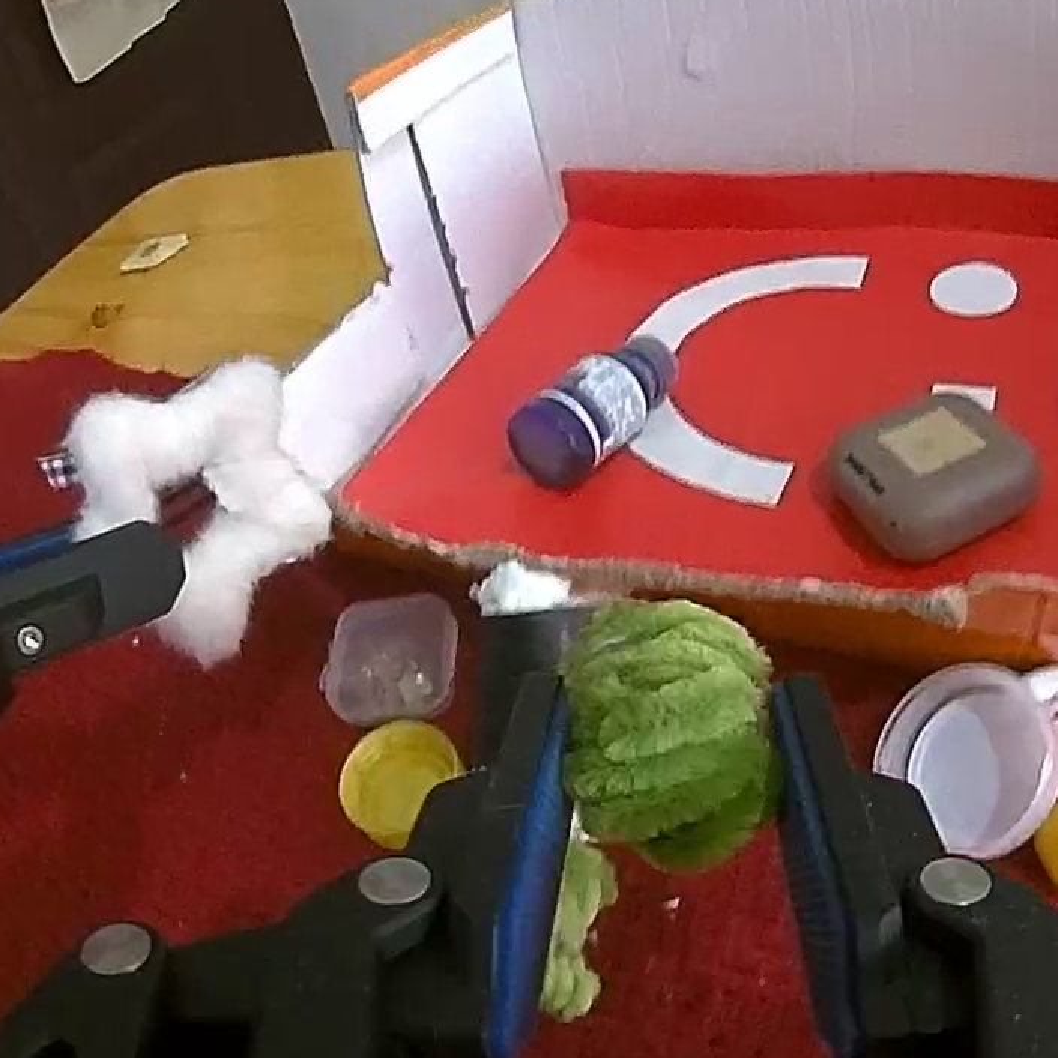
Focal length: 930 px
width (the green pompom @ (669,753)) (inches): 0.9
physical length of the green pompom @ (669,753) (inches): 1.4
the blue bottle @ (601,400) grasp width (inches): 1.1
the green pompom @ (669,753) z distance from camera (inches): 4.0
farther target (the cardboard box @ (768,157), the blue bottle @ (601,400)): cardboard box
